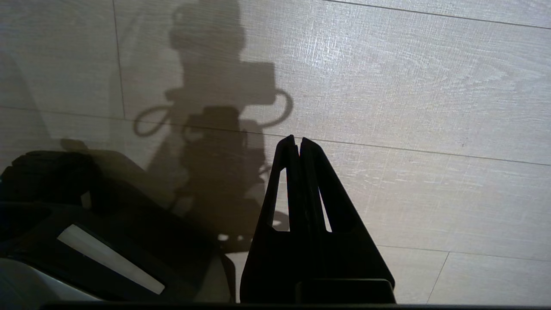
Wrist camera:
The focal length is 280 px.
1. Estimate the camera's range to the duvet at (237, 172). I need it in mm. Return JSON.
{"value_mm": null}
